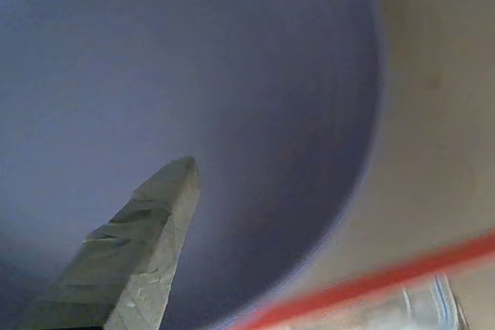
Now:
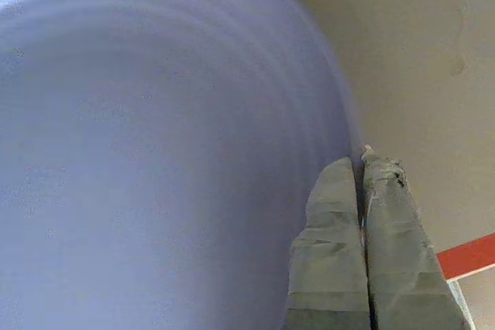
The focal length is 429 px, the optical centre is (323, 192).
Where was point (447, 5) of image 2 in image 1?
[426, 14]
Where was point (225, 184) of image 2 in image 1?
[210, 192]
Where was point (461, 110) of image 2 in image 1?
[434, 120]
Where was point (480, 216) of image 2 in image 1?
[446, 224]
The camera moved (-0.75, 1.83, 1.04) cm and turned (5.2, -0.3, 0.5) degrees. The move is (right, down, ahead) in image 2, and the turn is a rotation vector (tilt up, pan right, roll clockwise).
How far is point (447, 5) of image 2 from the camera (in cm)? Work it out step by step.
Match in image 1: (426, 14)
Lens distortion: small
With the camera's turn undone = (426, 14) rotated by (-5.2, 0.3, -0.5) degrees = (424, 57)
Shift in y = 57 - 5 = 52 px
Pixels from centre = 57 - 192 = -135 px
Depth = (focal length · move down - pixels from centre · move ahead) / shift = (429 · 1.83 - (-135) · 1.04) / 52 = (785.07 - (-140.4)) / 52 = 925.47 / 52 = 17.8 cm
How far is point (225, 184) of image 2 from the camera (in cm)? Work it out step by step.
Match in image 1: (210, 192)
Lens distortion: small
With the camera's turn undone = (210, 192) rotated by (-5.2, 0.3, -0.5) degrees = (212, 232)
Shift in y = 232 - 184 = 48 px
Pixels from centre = 232 - 192 = 40 px
Depth = (focal length · move down - pixels from centre · move ahead) / shift = (429 · 1.83 - 40 · 1.04) / 48 = (785.07 - 41.6) / 48 = 743.47 / 48 = 15.5 cm
